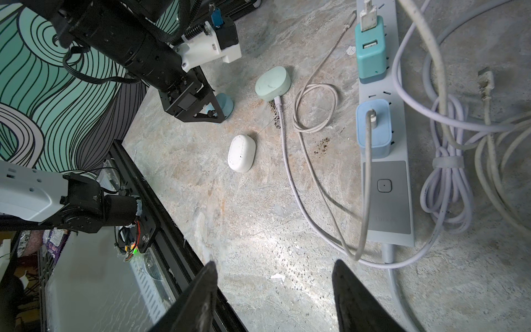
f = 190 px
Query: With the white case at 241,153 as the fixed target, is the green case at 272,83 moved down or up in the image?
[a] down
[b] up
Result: a
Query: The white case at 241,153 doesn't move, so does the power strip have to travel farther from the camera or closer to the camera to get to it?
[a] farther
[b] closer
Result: a
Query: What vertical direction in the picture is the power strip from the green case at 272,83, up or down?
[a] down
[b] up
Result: a
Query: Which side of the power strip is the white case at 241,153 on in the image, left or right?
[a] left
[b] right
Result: a
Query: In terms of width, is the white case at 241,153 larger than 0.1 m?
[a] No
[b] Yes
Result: a
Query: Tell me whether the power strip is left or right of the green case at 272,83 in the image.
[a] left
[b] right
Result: b
